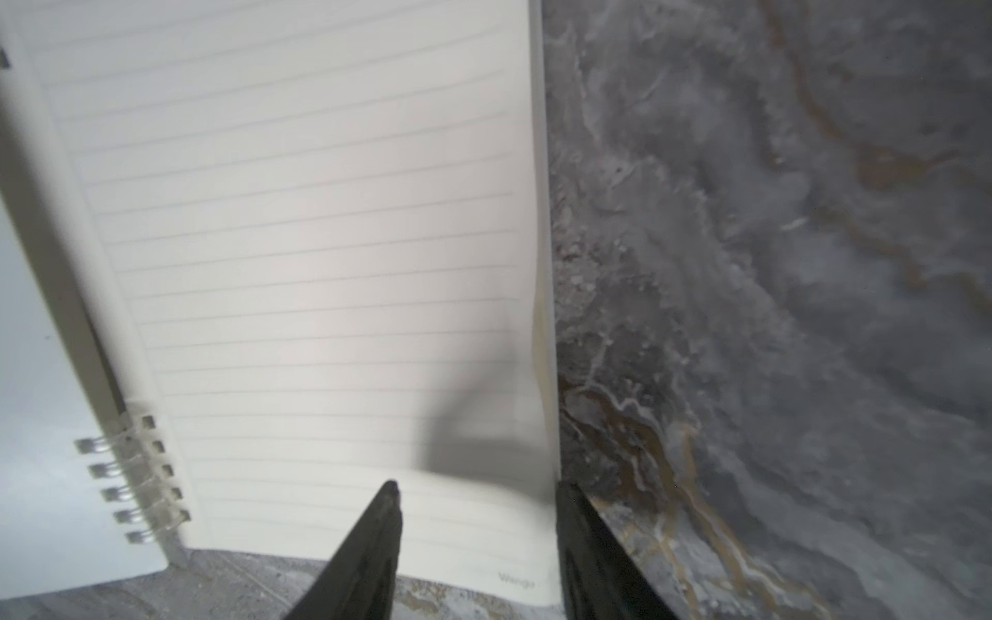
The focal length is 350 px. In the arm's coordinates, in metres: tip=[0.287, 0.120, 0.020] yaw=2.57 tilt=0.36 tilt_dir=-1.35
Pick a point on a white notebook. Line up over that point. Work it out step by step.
White notebook: at (287, 160)
Going straight down, the gripper lands at: (494, 472)
Error right in the image ≈ -0.053 m
Error up in the image ≈ 0.084 m
Image right, in the arm's axes = (cos(yaw), sin(yaw)) = (cos(2.57), sin(2.57)) = (-0.841, 0.541)
Image up, in the arm's axes = (-sin(yaw), cos(yaw)) = (-0.541, -0.841)
Move = error right × image right + error up × image up = -0.053 × (-0.841, 0.541) + 0.084 × (-0.541, -0.841) = (-0.001, -0.099) m
Target = tip + move = (0.287, 0.120) + (-0.001, -0.099) = (0.286, 0.021) m
Distance to move = √((-0.001)² + (-0.099)²) = 0.099 m
Lined up already (within 0.02 m)? 0.099 ≥ 0.02, so no
